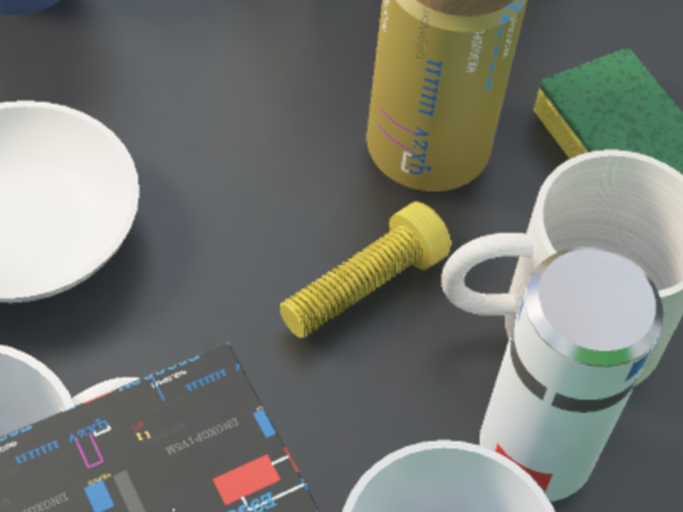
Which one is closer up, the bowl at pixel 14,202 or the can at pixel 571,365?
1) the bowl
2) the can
2
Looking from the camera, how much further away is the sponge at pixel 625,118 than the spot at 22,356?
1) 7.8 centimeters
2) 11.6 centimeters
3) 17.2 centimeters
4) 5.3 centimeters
3
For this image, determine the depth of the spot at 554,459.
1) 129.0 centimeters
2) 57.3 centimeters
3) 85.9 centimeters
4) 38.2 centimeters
2
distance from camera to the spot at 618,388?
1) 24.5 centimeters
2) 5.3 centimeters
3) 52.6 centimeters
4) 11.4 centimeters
3
